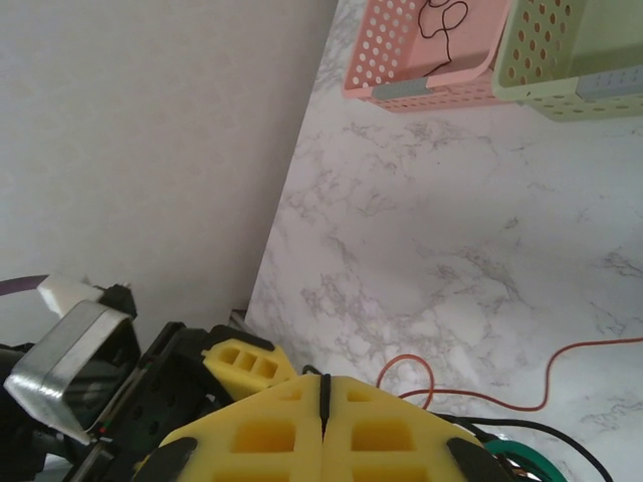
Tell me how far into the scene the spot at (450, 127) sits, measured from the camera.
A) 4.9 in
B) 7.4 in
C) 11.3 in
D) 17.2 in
D)
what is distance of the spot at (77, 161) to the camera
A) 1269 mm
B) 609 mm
B)
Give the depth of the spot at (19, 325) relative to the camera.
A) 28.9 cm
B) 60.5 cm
B)
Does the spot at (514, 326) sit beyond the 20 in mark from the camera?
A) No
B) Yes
A)
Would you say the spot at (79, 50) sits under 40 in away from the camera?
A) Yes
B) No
A)
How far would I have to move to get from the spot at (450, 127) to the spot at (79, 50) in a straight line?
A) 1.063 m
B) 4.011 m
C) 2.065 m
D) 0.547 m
D)
